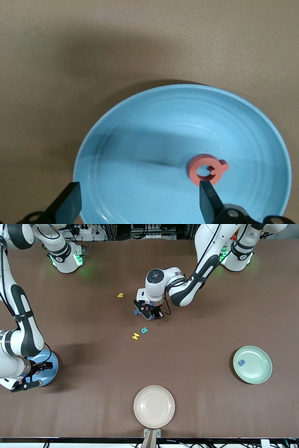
The blue plate seen at (143, 140) has a depth from the camera of 19.2 cm.
In camera coordinates, the point at (147, 146) has a depth of 19.3 cm.
Between the point at (147, 207) and the point at (251, 91), the one that comes first in depth is the point at (251, 91).
Depth-wise, the point at (48, 173) exceeds the point at (231, 103) by 4.2 cm.
Relative to the camera, the point at (252, 83) sits at a depth of 18.0 cm.
Relative to the camera, the point at (115, 169) sits at a depth of 20.0 cm.
The point at (147, 146) lies at a distance from the blue plate seen at (143, 140) of about 0.8 cm.
The straight-line distance between the point at (252, 83) and the point at (251, 91) is 0.7 cm.
